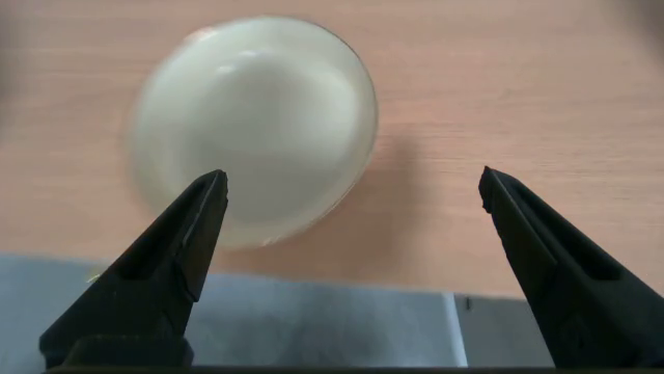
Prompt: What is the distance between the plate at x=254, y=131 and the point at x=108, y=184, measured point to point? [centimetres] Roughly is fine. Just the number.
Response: 10

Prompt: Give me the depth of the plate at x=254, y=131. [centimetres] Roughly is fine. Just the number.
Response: 22

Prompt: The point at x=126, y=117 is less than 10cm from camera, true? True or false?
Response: false

